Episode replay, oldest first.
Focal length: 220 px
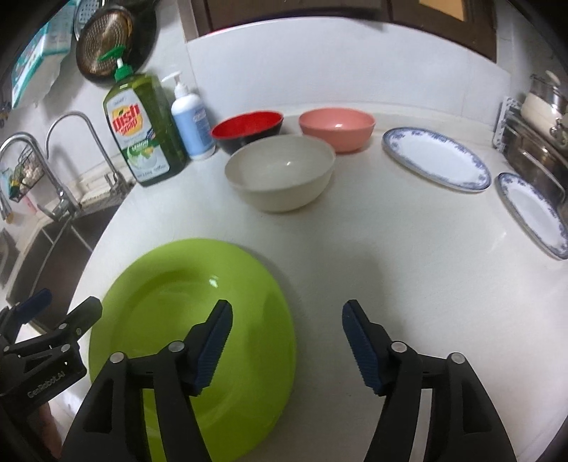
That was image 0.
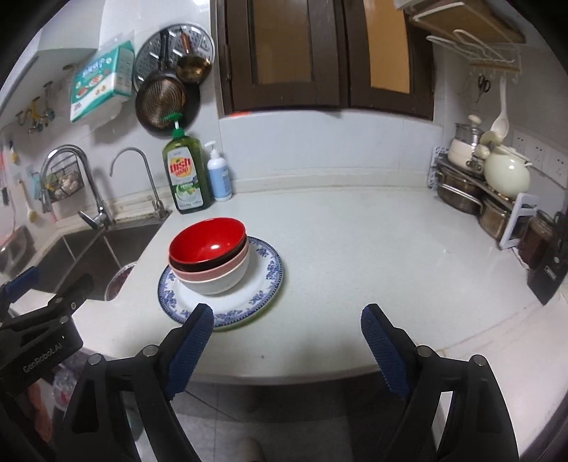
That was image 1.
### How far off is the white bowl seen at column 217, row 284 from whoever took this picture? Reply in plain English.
It's roughly 11.2 inches from the lens.

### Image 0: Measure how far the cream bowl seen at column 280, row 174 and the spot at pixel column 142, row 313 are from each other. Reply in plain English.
9.3 inches

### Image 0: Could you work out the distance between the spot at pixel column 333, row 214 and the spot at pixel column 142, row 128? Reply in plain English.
Straight line: 13.2 inches.

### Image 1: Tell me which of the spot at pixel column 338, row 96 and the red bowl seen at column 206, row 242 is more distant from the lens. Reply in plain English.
The spot at pixel column 338, row 96, it's more distant.

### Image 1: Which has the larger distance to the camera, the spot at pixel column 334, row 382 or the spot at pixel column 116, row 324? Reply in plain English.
It would be the spot at pixel column 116, row 324.

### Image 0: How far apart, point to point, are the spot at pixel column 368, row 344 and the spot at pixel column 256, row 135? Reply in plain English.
Around 11.3 inches, point to point.

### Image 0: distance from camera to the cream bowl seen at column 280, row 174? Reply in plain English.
Close to 11.0 inches.

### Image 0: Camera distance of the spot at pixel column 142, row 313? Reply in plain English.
Depth: 7.1 inches.

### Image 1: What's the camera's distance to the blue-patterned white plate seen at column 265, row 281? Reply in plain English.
Its depth is about 13.0 inches.

